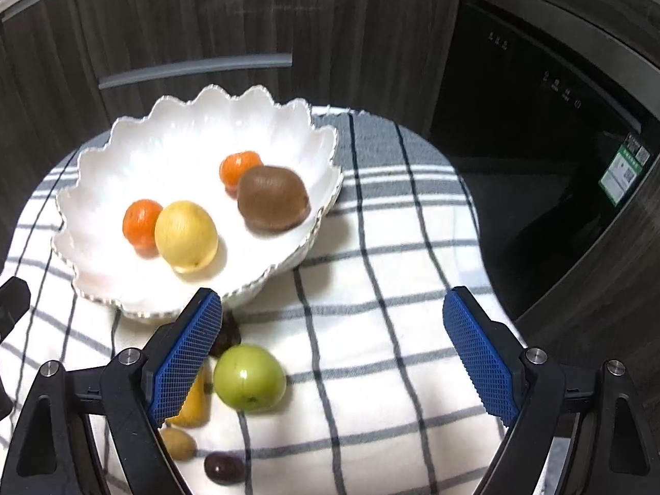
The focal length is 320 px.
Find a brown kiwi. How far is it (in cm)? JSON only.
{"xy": [274, 202], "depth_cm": 25.8}
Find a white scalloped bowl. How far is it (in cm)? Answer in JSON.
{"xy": [166, 156], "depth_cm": 33.9}
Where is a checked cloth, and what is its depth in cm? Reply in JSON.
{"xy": [382, 424], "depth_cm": 18.0}
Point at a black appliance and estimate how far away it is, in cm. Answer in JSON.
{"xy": [553, 137], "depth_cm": 39.0}
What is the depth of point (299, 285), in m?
0.260
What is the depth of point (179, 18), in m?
0.615
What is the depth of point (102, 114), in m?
0.762
